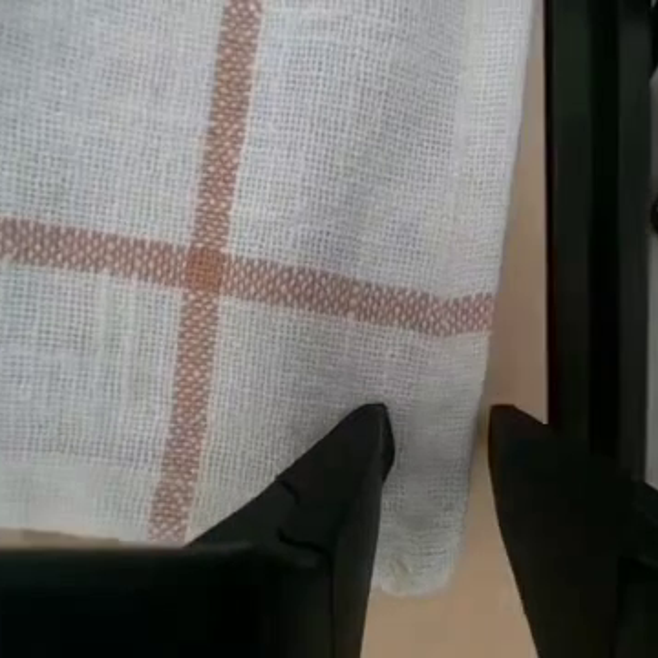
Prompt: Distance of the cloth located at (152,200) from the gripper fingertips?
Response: about 6.5 cm

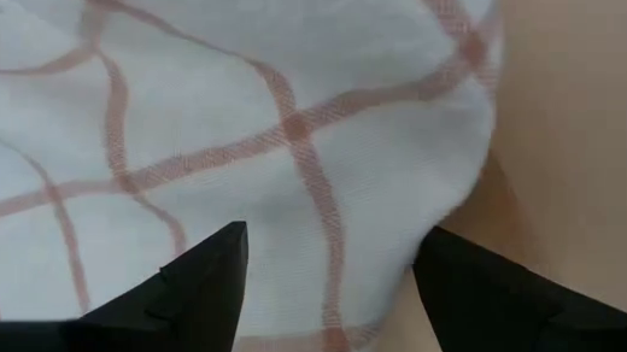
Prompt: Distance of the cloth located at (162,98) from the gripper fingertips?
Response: about 7.9 cm

